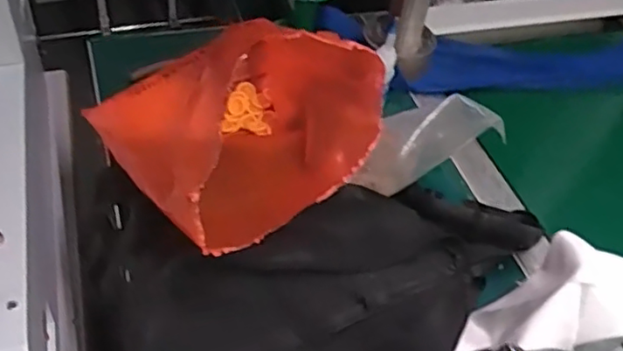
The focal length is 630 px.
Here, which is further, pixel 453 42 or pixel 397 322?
pixel 453 42

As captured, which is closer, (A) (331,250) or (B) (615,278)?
(B) (615,278)

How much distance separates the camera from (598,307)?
430mm

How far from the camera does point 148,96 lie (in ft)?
1.98

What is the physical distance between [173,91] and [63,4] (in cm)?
125.6

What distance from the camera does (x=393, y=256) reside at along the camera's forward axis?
54.3cm

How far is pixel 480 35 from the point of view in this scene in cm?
86.5

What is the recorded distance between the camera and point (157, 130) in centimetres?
57.8

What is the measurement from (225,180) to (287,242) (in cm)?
8.6

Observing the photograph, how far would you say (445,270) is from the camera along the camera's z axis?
53.9cm

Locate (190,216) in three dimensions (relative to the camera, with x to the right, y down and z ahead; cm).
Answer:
(-8.8, 3.0, 45.6)

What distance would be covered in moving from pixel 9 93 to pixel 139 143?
0.24m

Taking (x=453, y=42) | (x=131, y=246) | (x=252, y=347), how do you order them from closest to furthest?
1. (x=252, y=347)
2. (x=131, y=246)
3. (x=453, y=42)

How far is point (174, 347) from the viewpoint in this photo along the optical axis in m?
0.47

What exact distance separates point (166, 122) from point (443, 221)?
0.27 meters

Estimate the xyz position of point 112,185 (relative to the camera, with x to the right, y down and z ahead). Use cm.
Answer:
(-18.7, 0.9, 58.9)

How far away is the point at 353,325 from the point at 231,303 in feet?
0.33

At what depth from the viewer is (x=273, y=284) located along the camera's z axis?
50.7 centimetres

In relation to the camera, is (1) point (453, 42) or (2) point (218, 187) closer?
(2) point (218, 187)

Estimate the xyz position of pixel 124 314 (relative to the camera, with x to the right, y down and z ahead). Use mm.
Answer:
(-148, 110, 495)

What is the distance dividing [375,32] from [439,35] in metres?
0.12

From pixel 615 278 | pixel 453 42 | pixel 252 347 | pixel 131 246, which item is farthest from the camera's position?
pixel 453 42

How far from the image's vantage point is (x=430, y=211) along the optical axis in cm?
57.9
